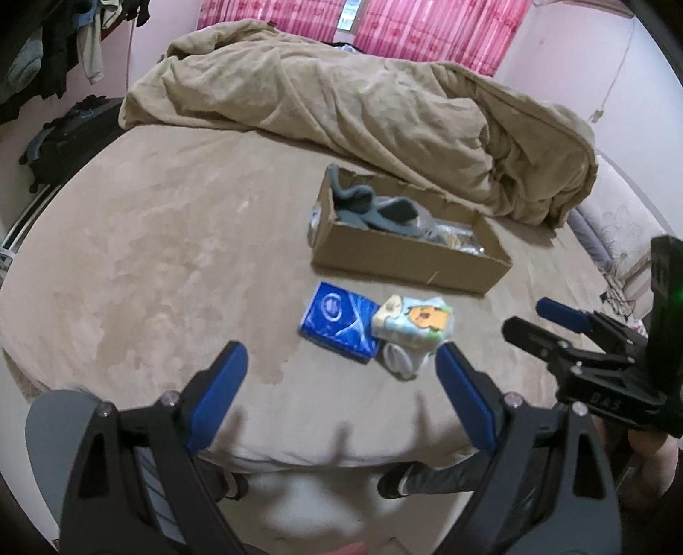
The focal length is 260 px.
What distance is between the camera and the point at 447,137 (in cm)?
42.1

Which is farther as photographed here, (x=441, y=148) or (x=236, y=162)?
(x=441, y=148)

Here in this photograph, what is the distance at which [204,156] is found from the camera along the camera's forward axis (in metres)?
0.361

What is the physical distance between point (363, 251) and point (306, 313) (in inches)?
3.35

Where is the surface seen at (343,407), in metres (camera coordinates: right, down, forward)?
(0.004, 0.115, 0.210)

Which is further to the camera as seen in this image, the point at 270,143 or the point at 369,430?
the point at 270,143

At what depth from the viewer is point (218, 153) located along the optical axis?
0.375 m

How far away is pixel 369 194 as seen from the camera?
0.271 meters

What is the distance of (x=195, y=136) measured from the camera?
1.299 ft

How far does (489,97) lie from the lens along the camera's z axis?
419 mm

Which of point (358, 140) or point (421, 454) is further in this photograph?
point (358, 140)

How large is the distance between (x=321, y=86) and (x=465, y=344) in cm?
49.3

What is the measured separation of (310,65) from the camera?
397 millimetres

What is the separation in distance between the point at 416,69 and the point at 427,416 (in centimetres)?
76.6

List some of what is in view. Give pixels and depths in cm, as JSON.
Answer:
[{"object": "bed", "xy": [149, 255], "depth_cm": 22.6}]

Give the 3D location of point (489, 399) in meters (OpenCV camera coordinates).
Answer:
(0.050, 0.041, 0.069)

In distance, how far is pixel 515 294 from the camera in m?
0.380

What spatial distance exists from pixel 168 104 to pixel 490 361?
2.489 ft
